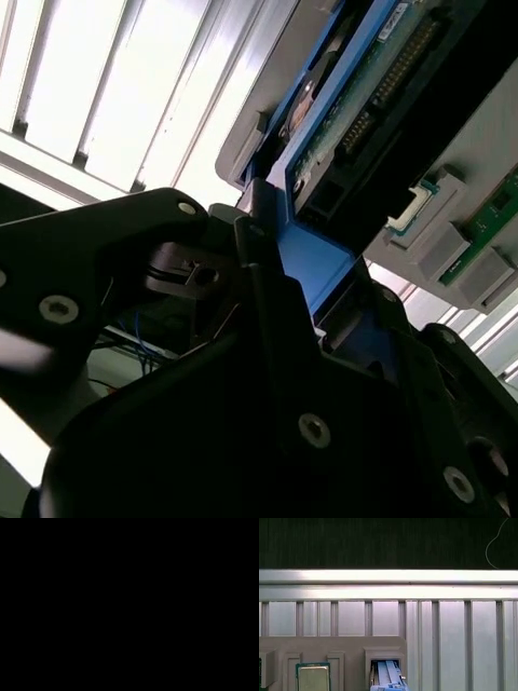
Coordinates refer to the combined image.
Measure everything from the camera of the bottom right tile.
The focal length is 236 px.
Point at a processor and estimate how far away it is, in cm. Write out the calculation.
Pixel: (313, 679)
Edges: (296, 681), (330, 679)
Apparent size = sqrt((330 - 296)**2 + (681 - 679)**2) = 34 px
True size ~ 3.5 cm
Depth = focal length * true size / apparent size = 236 * 3.5 / 34 = 24.3 cm
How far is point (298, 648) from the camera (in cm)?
25.9
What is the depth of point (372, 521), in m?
1.101
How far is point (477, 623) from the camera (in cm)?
28.4
